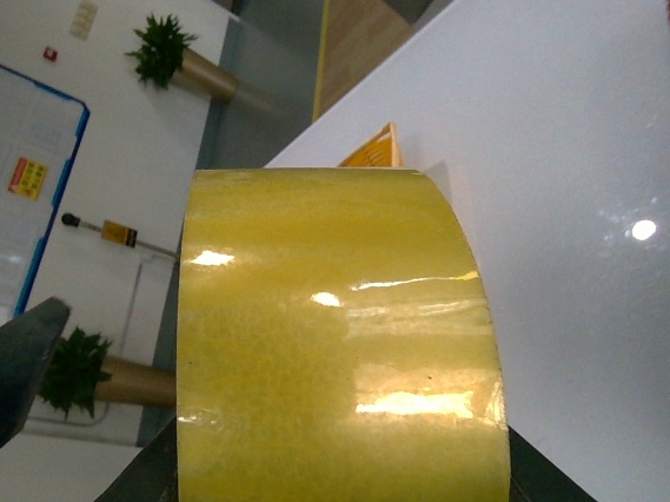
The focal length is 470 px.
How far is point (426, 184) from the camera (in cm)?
8.9
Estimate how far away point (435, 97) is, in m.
0.591
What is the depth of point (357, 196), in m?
0.084
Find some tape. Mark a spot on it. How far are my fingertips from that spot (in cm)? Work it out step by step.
Where the fingertips would meet: pixel (330, 393), depth ≈ 10.0 cm
Tape: pixel (340, 377), depth ≈ 6.7 cm
Ahead = object depth - fingertip depth = 6.7 - 10.0 = -3.3 cm
Right of the fingertips ≈ -0.1 cm
Down from the fingertips ≈ -1.0 cm
Straight-line distance = sqrt(ahead^2 + right^2 + down^2) = sqrt((-3.3)^2 + (-0.1)^2 + (-1.0)^2) = 3.4 cm
